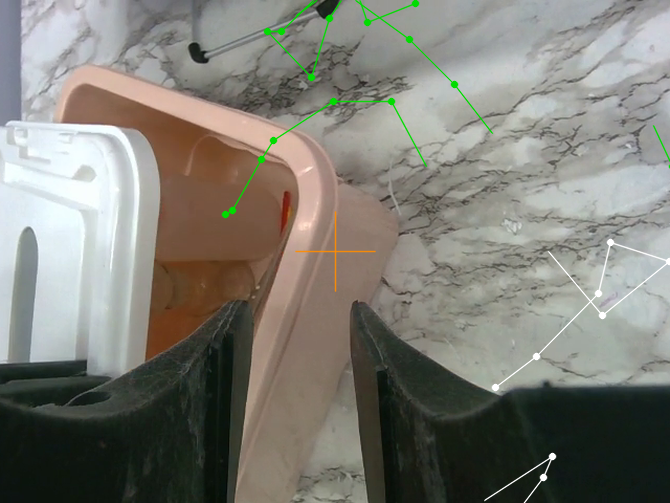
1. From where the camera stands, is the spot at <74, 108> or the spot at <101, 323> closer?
The spot at <101, 323>
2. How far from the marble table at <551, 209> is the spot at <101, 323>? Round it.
~25 cm
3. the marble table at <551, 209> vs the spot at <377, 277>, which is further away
The spot at <377, 277>
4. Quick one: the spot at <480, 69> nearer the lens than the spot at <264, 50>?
Yes
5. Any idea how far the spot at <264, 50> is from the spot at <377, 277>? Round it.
~22 cm
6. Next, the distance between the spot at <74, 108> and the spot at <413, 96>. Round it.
~22 cm
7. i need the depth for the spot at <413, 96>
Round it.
~31 cm
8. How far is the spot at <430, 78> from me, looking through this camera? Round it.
~31 cm
